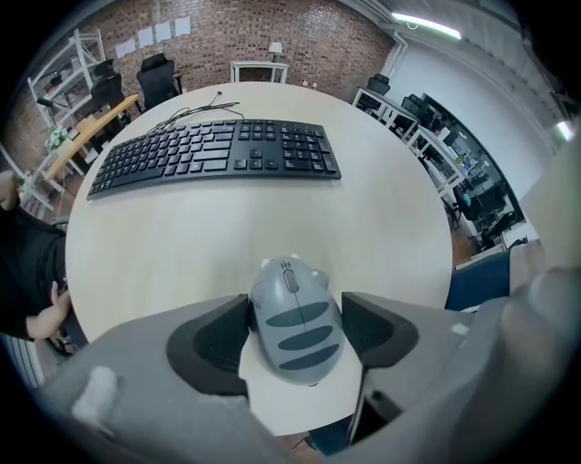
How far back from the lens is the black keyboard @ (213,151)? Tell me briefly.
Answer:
15.1cm or so.
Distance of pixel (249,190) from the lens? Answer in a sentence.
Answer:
Pixel (249,190) sits about 15.5cm away.
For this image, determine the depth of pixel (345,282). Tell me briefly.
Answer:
Approximately 13.3cm.
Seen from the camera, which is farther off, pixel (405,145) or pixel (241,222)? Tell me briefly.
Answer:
Pixel (405,145).
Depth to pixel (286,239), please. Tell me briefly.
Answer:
Roughly 13.9cm.
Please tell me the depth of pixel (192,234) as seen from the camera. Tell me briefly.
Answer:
12.1cm.
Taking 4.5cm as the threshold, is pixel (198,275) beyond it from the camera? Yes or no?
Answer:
yes
